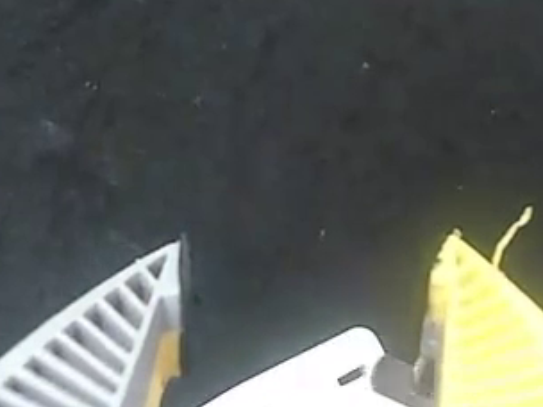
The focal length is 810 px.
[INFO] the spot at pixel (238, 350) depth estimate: 19 centimeters
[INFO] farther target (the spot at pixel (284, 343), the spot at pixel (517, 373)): the spot at pixel (284, 343)
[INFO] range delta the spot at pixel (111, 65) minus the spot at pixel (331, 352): 4 centimeters
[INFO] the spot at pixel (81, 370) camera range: 10 centimeters
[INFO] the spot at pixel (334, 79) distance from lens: 23 centimeters
